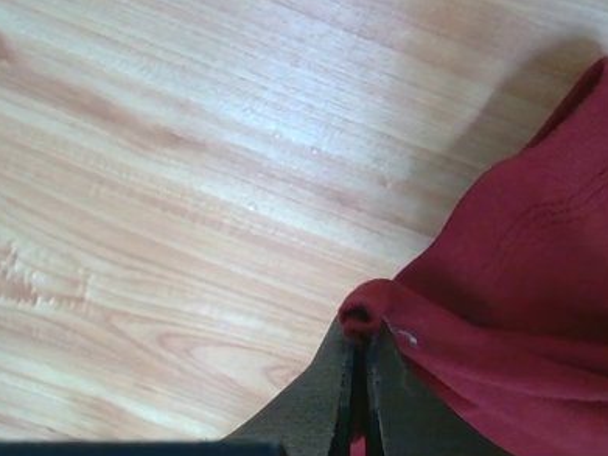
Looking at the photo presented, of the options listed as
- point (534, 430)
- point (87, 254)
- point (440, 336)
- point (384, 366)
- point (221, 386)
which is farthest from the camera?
point (221, 386)

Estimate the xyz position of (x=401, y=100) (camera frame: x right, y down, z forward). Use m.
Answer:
(0.027, -0.035, 0.168)

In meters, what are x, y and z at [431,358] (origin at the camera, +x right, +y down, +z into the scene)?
(0.037, 0.038, 0.172)

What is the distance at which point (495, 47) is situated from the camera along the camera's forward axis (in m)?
0.15

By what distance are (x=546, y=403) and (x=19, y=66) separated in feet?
0.63

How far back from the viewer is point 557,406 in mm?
188

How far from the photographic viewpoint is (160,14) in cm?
17.2

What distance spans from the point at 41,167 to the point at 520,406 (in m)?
0.17

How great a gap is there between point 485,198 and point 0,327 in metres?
0.20

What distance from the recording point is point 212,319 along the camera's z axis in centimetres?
22.5

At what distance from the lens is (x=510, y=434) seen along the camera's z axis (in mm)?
199

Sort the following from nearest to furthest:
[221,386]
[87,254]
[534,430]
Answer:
[534,430], [87,254], [221,386]

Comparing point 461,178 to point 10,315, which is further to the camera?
point 10,315

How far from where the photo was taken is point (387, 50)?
0.532 ft

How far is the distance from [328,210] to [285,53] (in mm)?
49

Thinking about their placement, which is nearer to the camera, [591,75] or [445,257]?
[591,75]

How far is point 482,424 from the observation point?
0.652ft

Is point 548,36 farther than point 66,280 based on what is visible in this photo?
No

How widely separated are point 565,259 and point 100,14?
148 mm

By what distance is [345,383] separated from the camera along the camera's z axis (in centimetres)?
10.0

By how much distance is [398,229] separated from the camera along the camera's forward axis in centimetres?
18.9

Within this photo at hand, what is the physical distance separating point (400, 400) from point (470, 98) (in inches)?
3.92

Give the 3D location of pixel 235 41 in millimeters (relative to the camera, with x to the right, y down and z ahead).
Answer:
(-18, -51, 170)
